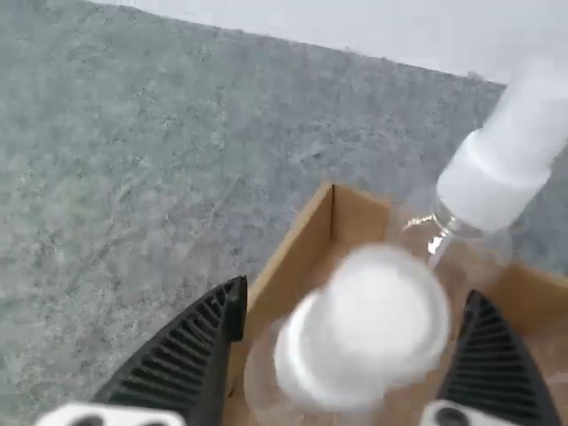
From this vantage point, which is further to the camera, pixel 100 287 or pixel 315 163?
pixel 315 163

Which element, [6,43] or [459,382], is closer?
[459,382]

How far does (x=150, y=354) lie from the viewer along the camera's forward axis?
0.086 meters

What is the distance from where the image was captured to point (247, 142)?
0.285 m

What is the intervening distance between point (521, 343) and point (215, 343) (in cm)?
7.3

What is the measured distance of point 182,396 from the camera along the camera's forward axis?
0.078m

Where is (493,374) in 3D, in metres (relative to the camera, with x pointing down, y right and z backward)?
(0.035, 0.044, -0.088)

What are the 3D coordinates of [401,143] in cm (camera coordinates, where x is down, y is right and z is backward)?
(-5.1, 7.8, -28.7)

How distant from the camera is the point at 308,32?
0.342m

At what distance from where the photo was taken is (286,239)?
179 mm

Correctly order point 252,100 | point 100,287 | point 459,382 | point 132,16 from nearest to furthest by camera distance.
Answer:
point 459,382 → point 100,287 → point 252,100 → point 132,16

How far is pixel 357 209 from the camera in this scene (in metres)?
0.201

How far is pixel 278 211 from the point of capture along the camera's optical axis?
0.824 feet

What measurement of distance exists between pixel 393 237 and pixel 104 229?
178mm

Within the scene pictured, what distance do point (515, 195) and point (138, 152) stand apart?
0.241 metres

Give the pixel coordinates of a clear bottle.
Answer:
(360, 343)

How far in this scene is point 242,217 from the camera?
0.815 ft

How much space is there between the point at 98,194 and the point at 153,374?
0.676 feet
